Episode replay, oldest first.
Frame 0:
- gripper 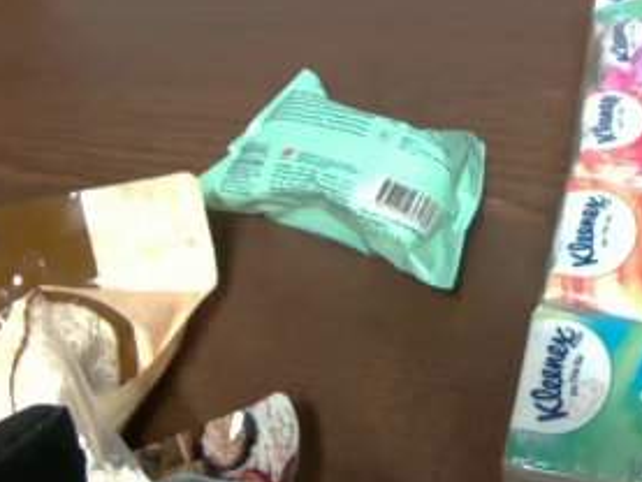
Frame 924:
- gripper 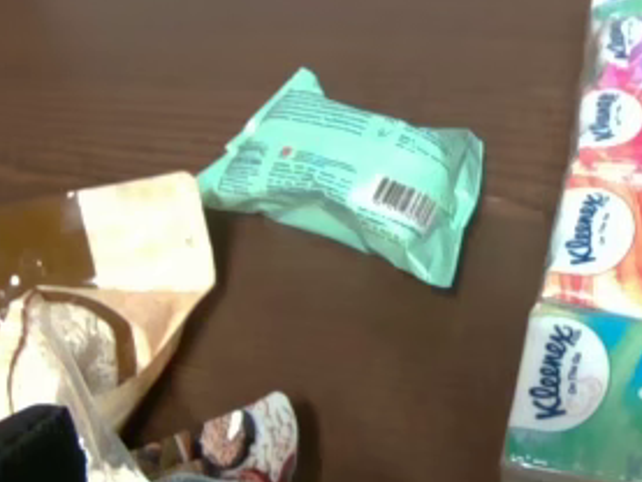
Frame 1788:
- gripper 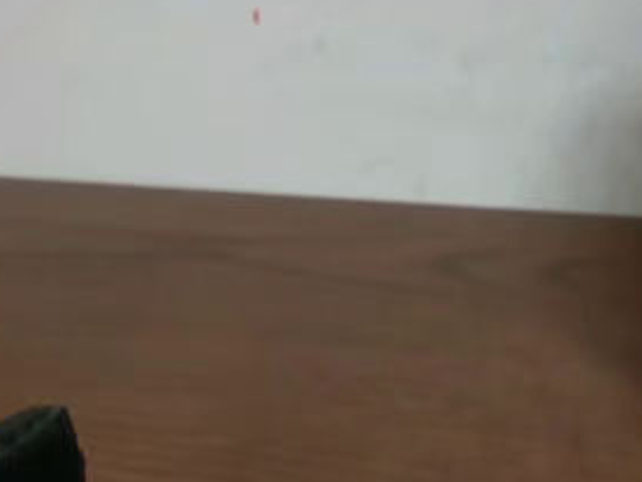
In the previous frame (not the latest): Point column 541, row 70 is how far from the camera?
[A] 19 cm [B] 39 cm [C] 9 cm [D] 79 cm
[B]
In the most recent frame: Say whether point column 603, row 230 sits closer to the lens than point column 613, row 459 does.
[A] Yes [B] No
[B]
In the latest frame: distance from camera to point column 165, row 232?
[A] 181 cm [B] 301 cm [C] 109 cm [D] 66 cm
[D]
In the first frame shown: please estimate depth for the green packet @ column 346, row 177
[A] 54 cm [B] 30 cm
[B]
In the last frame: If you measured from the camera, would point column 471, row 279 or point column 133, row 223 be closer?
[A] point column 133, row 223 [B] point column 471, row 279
[B]
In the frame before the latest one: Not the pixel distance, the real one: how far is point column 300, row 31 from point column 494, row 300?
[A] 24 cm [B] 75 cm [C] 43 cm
[A]
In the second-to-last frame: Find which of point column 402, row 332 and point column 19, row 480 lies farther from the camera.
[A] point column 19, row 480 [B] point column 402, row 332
[B]
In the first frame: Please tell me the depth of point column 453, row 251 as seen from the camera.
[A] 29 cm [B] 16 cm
[A]
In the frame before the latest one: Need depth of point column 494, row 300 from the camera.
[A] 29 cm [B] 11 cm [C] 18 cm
[A]
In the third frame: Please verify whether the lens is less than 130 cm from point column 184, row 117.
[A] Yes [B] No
[A]
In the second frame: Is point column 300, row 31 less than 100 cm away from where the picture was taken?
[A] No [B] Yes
[B]
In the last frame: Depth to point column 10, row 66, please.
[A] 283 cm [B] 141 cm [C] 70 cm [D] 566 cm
[C]
